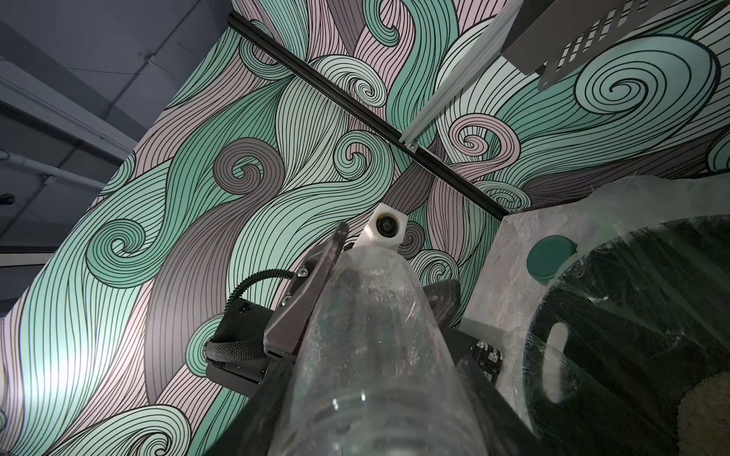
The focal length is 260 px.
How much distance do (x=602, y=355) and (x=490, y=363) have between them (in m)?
0.32

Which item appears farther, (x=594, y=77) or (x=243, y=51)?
(x=243, y=51)

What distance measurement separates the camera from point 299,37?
0.63 meters

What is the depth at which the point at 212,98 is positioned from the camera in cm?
65.9

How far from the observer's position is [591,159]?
50.1cm

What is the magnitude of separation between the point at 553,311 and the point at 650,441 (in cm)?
14.7

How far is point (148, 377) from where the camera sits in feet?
1.91

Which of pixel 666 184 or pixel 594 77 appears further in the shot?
pixel 594 77

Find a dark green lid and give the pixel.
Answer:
(550, 260)

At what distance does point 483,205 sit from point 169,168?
2.824 feet

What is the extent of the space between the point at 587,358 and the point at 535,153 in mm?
443

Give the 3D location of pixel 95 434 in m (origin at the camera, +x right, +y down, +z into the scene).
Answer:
(-0.597, 0.422, 0.553)

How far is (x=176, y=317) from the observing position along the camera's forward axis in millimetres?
606

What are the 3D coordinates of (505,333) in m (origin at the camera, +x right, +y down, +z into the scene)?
(0.294, 0.223, 0.563)

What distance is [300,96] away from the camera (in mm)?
715

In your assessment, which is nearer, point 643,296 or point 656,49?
point 643,296

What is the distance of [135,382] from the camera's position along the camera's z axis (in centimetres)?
57.7

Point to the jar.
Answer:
(375, 336)

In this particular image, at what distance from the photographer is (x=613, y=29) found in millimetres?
210
